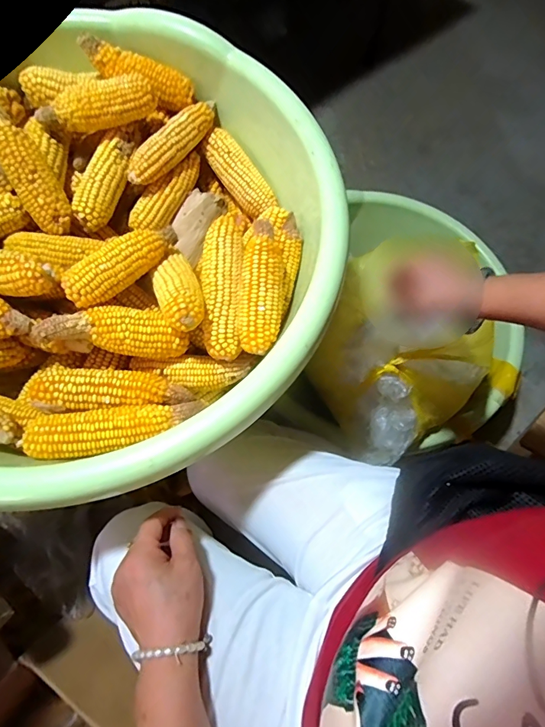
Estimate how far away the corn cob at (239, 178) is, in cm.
55.3
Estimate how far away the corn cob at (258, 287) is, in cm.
43.9
